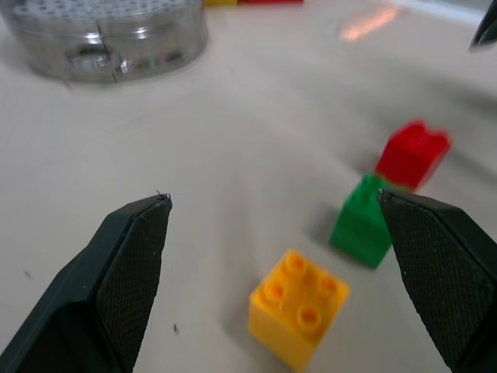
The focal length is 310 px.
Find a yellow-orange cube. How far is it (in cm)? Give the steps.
Position in the image: (299, 307)
Edges: (258, 286), (326, 330)
Size in pixels = sqrt((326 - 258)^2 + (330 - 286)^2) = 81 px
Physical size ≈ 2.9 cm
Depth = focal length * physical size / size in pixels = 310 * 2.9 / 81 = 11.1 cm
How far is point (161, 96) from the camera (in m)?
0.28
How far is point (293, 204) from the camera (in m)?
0.20
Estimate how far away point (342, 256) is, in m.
0.17
